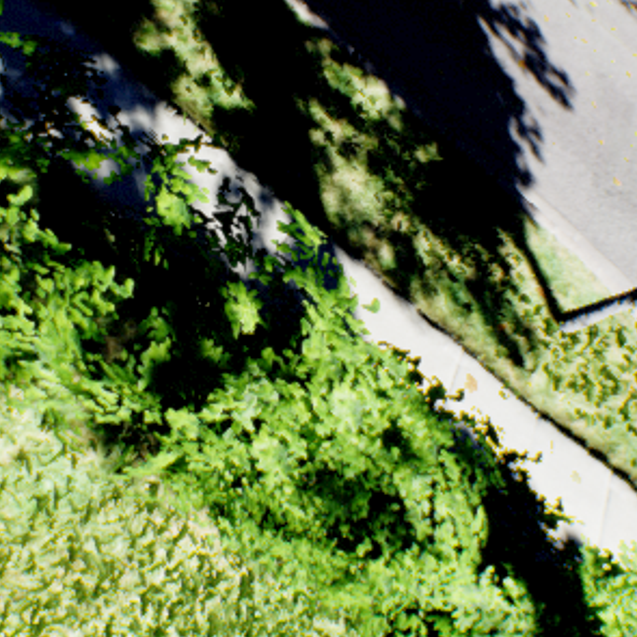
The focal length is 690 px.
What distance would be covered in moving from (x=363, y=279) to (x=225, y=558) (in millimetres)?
2362

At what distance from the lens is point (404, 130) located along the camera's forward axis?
657 cm

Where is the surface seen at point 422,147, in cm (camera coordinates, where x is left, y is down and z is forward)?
(-96, -167, 661)

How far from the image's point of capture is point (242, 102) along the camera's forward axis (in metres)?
5.57

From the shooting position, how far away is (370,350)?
363 cm

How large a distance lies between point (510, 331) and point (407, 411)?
8.87 ft

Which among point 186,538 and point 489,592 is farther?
point 186,538

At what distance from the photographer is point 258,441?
10.5 ft

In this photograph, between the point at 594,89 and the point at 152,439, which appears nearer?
the point at 152,439

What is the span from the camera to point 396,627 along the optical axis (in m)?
4.87

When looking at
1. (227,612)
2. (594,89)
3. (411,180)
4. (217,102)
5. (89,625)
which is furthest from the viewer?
(594,89)

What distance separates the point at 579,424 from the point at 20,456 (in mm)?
4649

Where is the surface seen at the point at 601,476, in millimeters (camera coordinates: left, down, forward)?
(-2314, 1255, 6334)

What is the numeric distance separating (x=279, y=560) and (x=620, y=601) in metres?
1.96

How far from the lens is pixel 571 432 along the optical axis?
6.32 m

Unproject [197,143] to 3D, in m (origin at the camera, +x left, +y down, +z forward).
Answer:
(0.64, -0.92, 3.47)

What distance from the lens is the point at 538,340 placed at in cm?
649

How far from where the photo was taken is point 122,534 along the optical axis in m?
4.03

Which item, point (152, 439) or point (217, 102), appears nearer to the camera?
point (152, 439)

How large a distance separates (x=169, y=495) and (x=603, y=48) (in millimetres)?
8649

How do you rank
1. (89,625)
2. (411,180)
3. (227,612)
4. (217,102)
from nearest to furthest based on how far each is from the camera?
(89,625), (227,612), (217,102), (411,180)

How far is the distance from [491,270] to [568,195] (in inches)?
81.5

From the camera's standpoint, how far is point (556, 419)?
6277 mm
